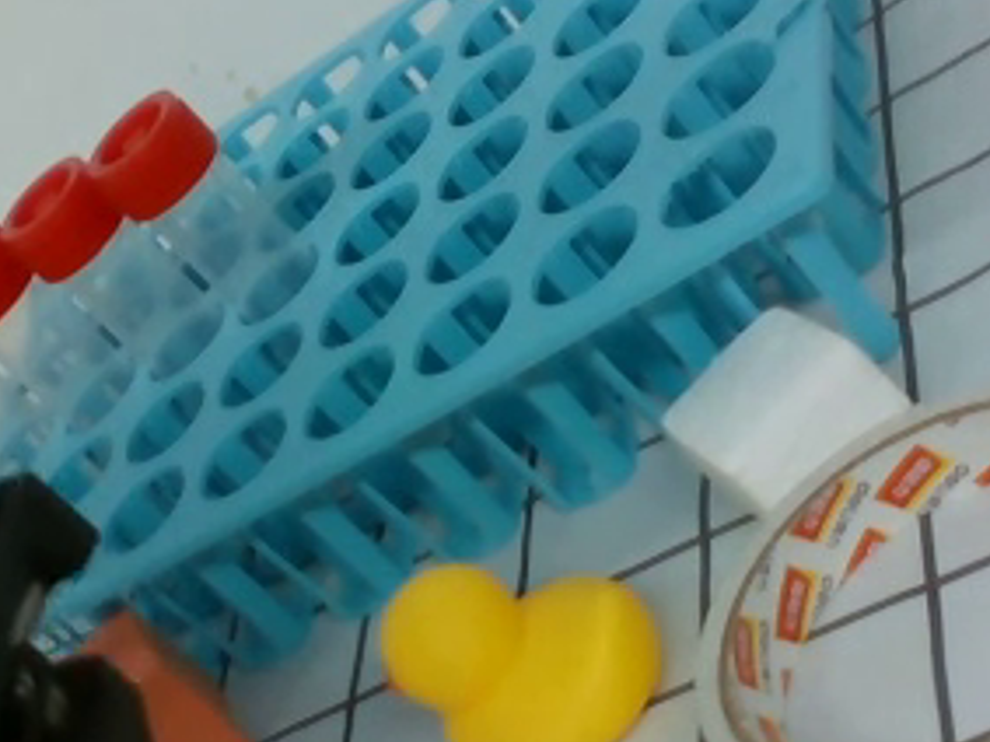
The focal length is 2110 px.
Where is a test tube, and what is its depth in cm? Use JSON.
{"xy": [159, 166], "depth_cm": 51.7}
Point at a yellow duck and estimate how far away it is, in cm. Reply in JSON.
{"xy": [540, 680], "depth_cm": 40.6}
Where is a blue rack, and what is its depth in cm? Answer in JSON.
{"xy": [585, 155], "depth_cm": 46.6}
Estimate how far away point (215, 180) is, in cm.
52.6
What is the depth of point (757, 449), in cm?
40.2
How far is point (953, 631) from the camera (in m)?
0.372
